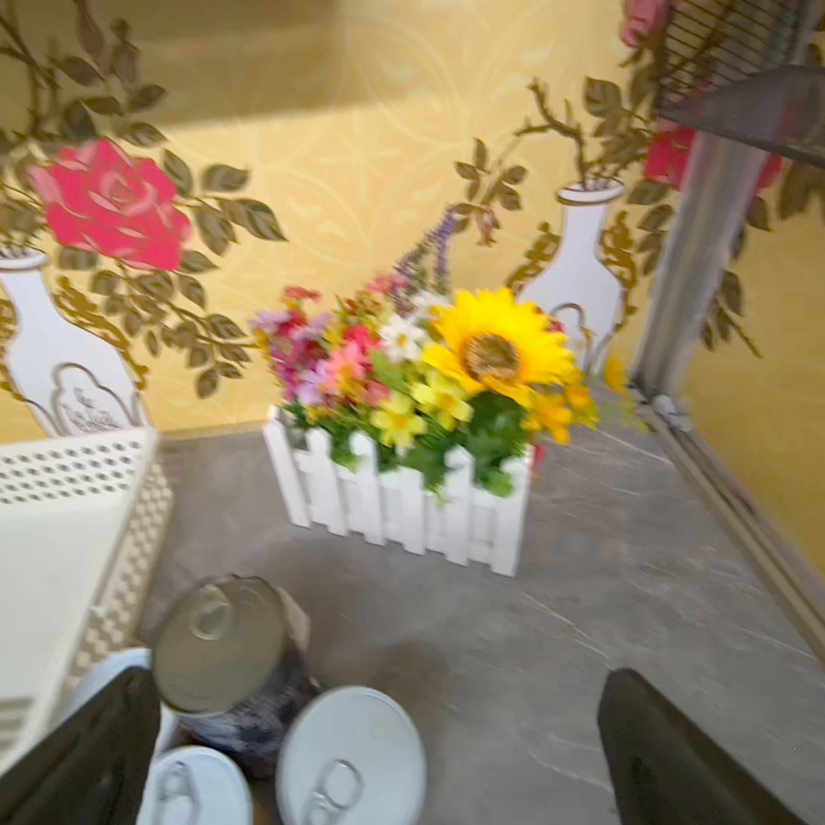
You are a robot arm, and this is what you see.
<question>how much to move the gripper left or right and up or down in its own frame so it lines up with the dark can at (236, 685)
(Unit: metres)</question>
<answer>You'd move 0.067 m left and 0.122 m down.</answer>
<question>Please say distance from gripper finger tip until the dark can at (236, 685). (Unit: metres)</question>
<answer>It measures 0.166 m.</answer>
